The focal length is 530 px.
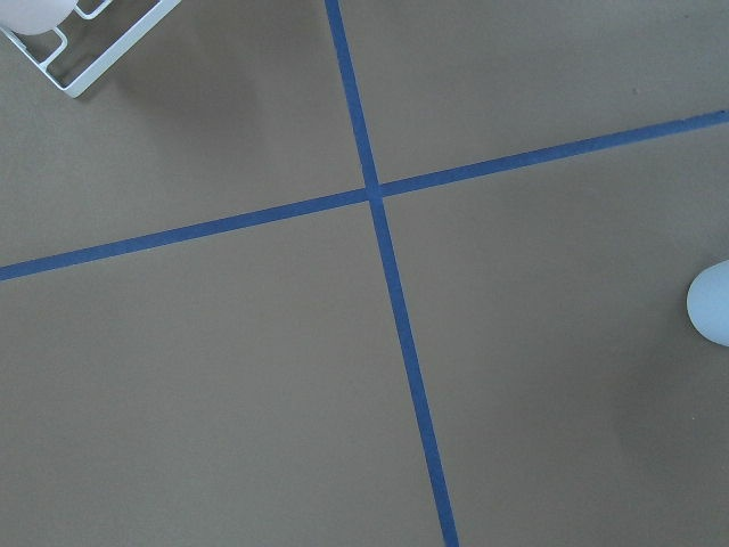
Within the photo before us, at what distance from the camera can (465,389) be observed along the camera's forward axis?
380 millimetres

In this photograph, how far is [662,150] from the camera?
38.9 centimetres

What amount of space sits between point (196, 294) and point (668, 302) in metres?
0.341

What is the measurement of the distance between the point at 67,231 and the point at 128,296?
6.7cm

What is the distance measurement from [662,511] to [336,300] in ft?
0.900

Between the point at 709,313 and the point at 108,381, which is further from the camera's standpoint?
the point at 108,381

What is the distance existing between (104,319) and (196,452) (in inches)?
4.65

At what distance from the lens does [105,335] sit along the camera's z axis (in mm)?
386

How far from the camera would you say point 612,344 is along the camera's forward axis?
14.95 inches

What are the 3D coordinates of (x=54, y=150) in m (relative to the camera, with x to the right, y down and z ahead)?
(-0.233, -0.094, 0.396)

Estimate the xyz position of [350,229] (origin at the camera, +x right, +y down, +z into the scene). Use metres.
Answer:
(-0.011, -0.034, 0.388)

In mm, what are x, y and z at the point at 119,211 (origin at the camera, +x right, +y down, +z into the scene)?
(-182, -48, 392)

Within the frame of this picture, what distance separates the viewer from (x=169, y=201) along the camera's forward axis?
39.2cm

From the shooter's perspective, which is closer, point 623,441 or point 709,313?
point 709,313

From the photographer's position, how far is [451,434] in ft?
1.239

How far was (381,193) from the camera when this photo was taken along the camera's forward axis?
1.278ft

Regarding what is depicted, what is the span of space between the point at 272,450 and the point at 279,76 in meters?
0.275

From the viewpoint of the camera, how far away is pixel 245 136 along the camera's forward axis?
1.294ft

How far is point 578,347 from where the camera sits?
14.97 inches

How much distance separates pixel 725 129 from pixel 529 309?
7.80 inches
